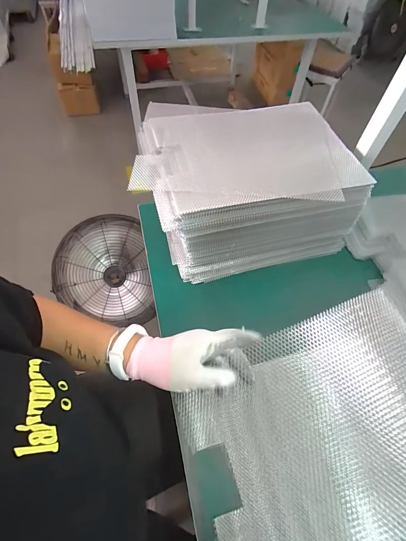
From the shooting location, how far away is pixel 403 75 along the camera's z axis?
16.49 inches

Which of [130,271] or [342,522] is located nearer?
[342,522]

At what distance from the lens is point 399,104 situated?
0.445m

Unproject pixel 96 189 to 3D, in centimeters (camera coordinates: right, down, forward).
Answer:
(-98.8, -75.2, 259.7)

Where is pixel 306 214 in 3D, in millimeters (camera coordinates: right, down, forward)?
(173, -95, 468)

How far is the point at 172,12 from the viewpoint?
103.5 cm

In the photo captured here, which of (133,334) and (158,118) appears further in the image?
(158,118)

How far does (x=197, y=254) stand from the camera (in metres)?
0.488

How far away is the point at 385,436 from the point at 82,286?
0.973 meters

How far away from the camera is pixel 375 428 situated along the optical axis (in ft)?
1.080

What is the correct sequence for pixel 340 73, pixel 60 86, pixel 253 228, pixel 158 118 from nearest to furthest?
1. pixel 253 228
2. pixel 158 118
3. pixel 340 73
4. pixel 60 86

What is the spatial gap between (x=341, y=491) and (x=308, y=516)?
44mm

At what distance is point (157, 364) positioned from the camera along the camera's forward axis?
0.334m

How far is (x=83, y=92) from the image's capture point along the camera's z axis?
2.003 m

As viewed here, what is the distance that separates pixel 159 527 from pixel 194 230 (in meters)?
0.560

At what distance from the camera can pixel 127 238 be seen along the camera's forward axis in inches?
41.10

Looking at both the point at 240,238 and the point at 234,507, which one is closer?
the point at 234,507

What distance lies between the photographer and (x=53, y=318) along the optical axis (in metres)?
0.368

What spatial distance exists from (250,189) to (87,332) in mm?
406

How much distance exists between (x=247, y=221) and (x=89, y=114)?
2302 millimetres

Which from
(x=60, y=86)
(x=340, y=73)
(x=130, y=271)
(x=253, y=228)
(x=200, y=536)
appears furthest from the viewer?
(x=60, y=86)

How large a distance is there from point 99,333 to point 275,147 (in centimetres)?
45.0

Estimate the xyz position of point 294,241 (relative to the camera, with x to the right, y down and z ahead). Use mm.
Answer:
(175, -55, 534)
